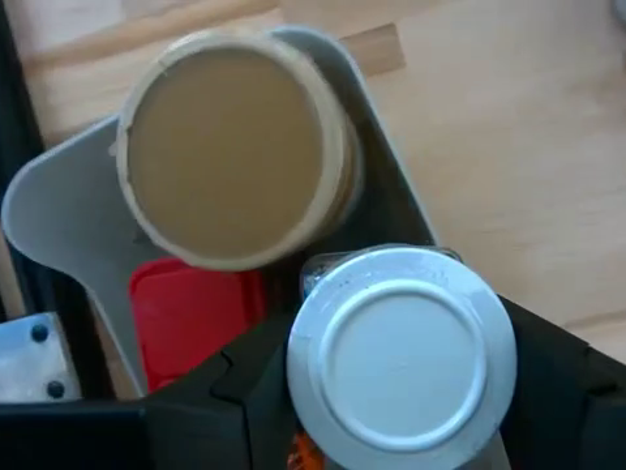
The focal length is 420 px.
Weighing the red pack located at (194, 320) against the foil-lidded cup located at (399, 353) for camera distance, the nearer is the foil-lidded cup.
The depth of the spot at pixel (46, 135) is twenty-five centimetres.
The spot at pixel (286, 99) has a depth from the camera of ten centimetres.
